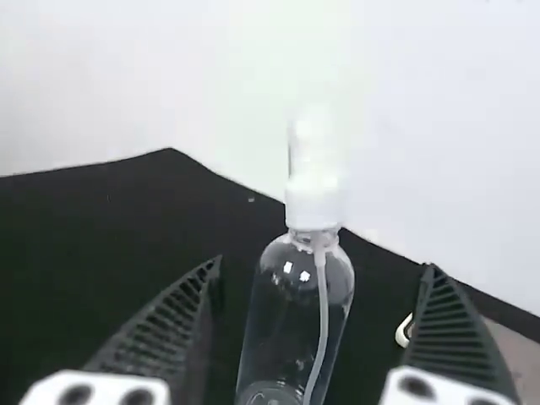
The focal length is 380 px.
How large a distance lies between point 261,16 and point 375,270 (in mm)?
291

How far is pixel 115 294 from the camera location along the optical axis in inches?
9.93

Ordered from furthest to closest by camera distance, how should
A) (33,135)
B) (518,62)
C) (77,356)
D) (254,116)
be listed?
1. (33,135)
2. (254,116)
3. (518,62)
4. (77,356)

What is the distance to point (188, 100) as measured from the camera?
505 millimetres

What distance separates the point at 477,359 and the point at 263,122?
1.302 feet

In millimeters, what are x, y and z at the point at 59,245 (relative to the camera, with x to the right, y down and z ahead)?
(-159, 32, 290)

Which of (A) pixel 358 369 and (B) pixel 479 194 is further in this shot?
(B) pixel 479 194

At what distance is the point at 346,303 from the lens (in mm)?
159

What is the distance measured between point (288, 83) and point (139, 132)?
261 millimetres

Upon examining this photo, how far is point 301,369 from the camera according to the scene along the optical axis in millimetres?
165

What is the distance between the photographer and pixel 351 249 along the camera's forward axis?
0.363 meters

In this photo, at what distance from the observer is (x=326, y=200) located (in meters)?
0.144

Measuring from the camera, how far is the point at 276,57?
0.422 metres

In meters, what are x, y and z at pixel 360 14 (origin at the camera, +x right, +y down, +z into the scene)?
(0.085, -0.177, 0.362)

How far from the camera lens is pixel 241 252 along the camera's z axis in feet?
1.056

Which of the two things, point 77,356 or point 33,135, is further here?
point 33,135

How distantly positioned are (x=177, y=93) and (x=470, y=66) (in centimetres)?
34.8

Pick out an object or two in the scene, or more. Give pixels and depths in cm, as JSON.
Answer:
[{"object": "upright capped bottle", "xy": [295, 320], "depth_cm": 15.6}]
